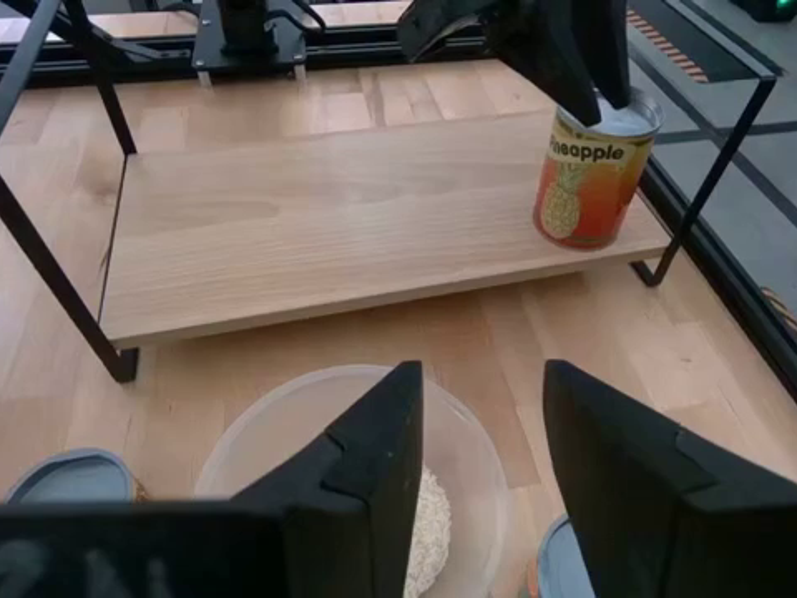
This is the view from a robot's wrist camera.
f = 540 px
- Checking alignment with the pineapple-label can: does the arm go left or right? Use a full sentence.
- Measured against the claw, the pineapple-label can lies right.
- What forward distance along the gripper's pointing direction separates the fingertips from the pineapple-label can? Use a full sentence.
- Projected onto the approach axis, the distance from the fingertips to the pineapple-label can comes to 26.5 centimetres.
